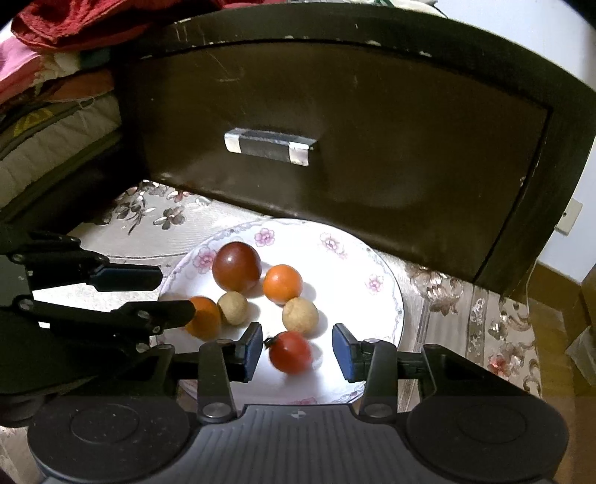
- width of the small red tomato at column 290, row 352, in centimetres? Return JSON.
- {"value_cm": 2.7}
- Locate the large dark red fruit and estimate the distance from the camera (centimetres). Return JSON.
- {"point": [236, 265], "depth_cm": 20.4}
- Give the pixel coordinates of a white floral plate. Return JSON.
- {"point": [372, 260]}
